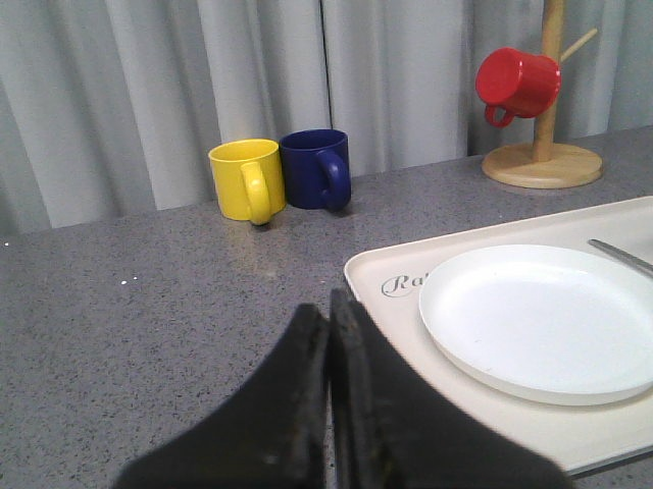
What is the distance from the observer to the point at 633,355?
0.35m

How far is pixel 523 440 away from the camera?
30.4 centimetres

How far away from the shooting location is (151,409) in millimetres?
361

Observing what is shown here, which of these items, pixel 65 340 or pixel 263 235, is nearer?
pixel 65 340

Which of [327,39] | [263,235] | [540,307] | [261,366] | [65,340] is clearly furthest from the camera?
[327,39]

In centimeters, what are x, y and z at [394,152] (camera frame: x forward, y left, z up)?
(73.6, -9.8, 10.3)

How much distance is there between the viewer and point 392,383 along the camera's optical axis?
80 mm

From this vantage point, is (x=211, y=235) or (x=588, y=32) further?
(x=588, y=32)

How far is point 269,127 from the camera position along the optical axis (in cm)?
69.5

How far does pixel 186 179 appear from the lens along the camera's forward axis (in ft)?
2.25

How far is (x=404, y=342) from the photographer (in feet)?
1.29

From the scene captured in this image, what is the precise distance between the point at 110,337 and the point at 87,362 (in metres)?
0.03

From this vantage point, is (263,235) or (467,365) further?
(263,235)

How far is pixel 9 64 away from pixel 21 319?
302 millimetres

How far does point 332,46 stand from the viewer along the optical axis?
0.64 meters

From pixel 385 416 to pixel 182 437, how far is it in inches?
1.07

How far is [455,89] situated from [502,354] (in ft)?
1.43

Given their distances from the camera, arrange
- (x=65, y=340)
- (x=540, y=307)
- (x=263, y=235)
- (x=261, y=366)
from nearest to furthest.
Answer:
(x=261, y=366), (x=540, y=307), (x=65, y=340), (x=263, y=235)

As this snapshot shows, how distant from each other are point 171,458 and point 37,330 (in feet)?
1.58

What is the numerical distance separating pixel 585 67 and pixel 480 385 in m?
0.58

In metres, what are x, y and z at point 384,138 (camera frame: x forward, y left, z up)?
(0.718, -0.081, 0.120)

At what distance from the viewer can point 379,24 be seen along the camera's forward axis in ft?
2.15

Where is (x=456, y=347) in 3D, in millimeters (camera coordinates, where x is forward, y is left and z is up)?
(380, -98, -96)
